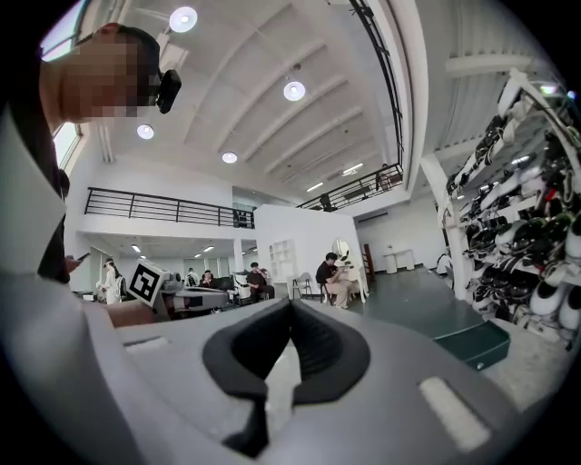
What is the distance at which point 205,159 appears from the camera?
5.229 meters

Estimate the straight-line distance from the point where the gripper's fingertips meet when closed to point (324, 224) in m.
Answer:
3.983

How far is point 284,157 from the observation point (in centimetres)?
650.6

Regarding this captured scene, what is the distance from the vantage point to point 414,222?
4.231 metres

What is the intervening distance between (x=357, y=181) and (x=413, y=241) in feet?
10.683

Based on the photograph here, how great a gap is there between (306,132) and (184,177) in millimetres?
5595

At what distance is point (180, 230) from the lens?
3785 millimetres

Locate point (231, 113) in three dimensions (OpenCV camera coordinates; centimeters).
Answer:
(-222.3, -438.7, 394.7)

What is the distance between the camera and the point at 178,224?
12.341ft

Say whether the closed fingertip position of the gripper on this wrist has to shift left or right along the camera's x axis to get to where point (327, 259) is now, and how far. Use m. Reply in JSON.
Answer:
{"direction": "right", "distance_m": 0.813}

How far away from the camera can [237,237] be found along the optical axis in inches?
210.17

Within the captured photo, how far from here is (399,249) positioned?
4.557 metres

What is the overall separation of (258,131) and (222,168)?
2.376 m

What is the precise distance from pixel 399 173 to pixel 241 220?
6765mm

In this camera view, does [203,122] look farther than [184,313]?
Yes

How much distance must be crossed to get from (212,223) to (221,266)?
3184mm

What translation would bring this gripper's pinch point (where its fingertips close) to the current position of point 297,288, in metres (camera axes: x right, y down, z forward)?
(0.216, 1.697, 3.878)

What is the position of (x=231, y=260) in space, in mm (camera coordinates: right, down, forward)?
(-3319, 1655, 7322)

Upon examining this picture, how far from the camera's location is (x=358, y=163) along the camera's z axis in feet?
23.848

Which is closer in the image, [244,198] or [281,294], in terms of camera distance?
[281,294]

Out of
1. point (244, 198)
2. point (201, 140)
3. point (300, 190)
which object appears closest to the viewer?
point (201, 140)

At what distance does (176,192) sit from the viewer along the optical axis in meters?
4.155

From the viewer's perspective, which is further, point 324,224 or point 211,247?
point 211,247

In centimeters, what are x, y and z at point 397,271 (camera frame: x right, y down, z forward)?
(423.5, 159.1, 450.8)

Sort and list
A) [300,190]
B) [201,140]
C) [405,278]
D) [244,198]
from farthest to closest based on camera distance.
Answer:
[300,190]
[244,198]
[201,140]
[405,278]

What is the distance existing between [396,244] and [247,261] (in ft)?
23.770

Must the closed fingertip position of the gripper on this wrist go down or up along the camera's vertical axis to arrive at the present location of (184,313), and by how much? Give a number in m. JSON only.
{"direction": "down", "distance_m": 0.103}
